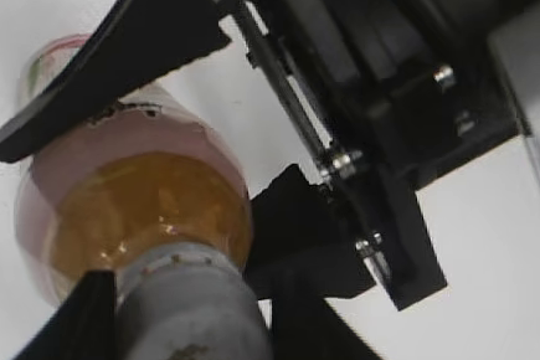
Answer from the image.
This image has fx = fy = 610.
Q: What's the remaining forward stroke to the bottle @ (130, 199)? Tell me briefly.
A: About 26 mm.
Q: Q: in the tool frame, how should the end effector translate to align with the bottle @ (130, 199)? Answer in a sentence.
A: Shift 14 mm left and 15 mm up.
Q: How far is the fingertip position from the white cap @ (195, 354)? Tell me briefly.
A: Roughly 15 mm.
